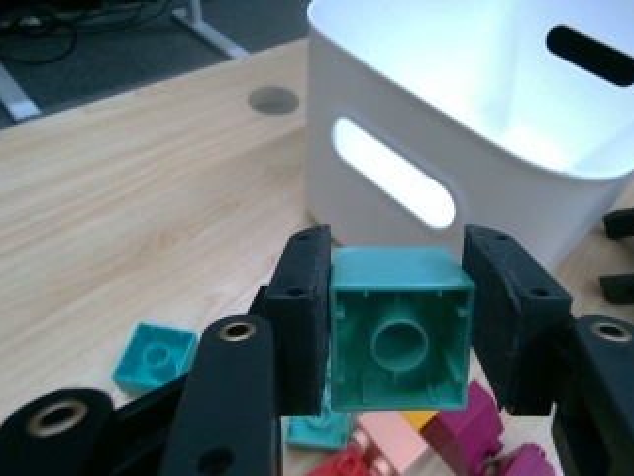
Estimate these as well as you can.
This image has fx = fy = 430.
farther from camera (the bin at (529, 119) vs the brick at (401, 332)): The bin
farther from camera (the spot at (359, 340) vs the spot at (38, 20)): The spot at (38, 20)
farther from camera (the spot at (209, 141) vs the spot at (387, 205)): The spot at (209, 141)
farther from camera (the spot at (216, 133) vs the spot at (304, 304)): The spot at (216, 133)
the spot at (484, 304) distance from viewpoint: 8.4 cm
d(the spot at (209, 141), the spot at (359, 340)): 32.1 cm
